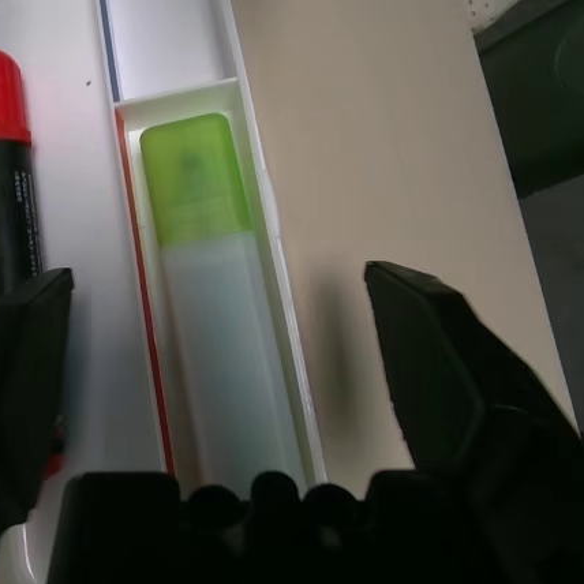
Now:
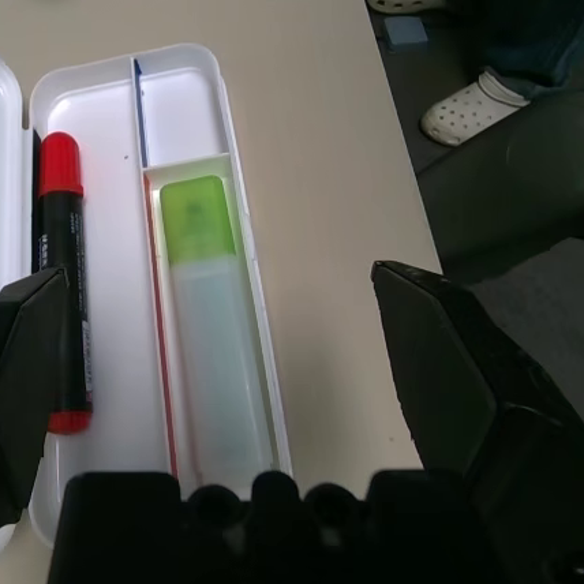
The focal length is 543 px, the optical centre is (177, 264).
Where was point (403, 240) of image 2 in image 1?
[471, 198]
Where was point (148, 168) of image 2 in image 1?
[121, 102]
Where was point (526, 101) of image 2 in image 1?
out of view
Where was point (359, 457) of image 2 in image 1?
hidden
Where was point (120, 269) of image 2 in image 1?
[90, 247]
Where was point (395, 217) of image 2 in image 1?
[460, 165]
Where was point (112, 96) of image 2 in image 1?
out of view
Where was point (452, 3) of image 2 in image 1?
out of view
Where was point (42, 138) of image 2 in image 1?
out of view
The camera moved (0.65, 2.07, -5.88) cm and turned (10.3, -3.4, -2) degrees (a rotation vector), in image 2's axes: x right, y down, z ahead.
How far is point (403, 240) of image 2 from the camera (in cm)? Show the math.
Match in image 1: (471, 198)
Lens distortion: small
Corrected for the turn = (471, 198) rotated by (-10.3, 3.4, 2) degrees = (513, 307)
Parallax in x = 513 - 403 = 110 px
Pixels from centre = 513 - 177 = 336 px
Depth = (focal length * move right - pixels from centre * move ahead) / parallax = (543 * 0.65 - 336 * (-5.88)) / 110 = (352.95 - (-1975.68)) / 110 = 2328.63 / 110 = 21.2 cm
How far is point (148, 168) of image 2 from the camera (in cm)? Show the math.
Match in image 1: (121, 102)
Lens distortion: small
Corrected for the turn = (121, 102) rotated by (-10.3, 3.4, 2) degrees = (159, 203)
Parallax in y = 203 - 168 = 35 px
Pixels from centre = 203 - 264 = -61 px
Depth = (focal length * move down - pixels from centre * move ahead) / parallax = (543 * 2.07 - (-61) * (-5.88)) / 35 = (1124.01 - 358.68) / 35 = 765.33 / 35 = 21.9 cm
